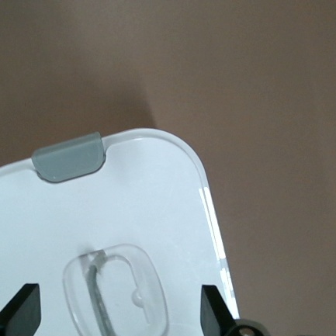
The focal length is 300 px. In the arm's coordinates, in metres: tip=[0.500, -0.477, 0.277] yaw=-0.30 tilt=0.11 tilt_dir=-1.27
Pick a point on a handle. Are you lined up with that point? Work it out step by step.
Handle: pixel (117, 298)
Spot straight below the gripper: (119, 229)
Error right in the picture: about -0.004 m
Error up in the picture: about -0.074 m
Picture right, in the arm's axes = (cos(yaw), sin(yaw)) = (cos(-0.30), sin(-0.30)) = (0.955, -0.296)
Picture up, in the arm's axes = (-sin(yaw), cos(yaw)) = (0.296, 0.955)
Move = error right * picture right + error up * picture up = -0.004 * (0.955, -0.296) + (-0.074) * (0.296, 0.955) = (-0.026, -0.069) m
Goal = tip + move = (0.500, -0.477) + (-0.026, -0.069) = (0.474, -0.546) m
Distance to move = sqrt((-0.026)^2 + (-0.069)^2) = 0.074 m
Lined up (within 0.02 m)? 0.074 >= 0.02, so no
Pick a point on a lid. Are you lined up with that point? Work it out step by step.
Lid: pixel (120, 202)
Spot straight below the gripper: (119, 229)
Error right in the picture: about 0.002 m
Error up in the picture: about 0.028 m
Picture right, in the arm's axes = (cos(yaw), sin(yaw)) = (cos(-0.30), sin(-0.30)) = (0.955, -0.296)
Picture up, in the arm's axes = (-sin(yaw), cos(yaw)) = (0.296, 0.955)
Move = error right * picture right + error up * picture up = 0.002 * (0.955, -0.296) + 0.028 * (0.296, 0.955) = (0.010, 0.026) m
Goal = tip + move = (0.500, -0.477) + (0.010, 0.026) = (0.510, -0.451) m
Distance to move = sqrt(0.010^2 + 0.026^2) = 0.028 m
Lined up (within 0.02 m)? 0.028 >= 0.02, so no
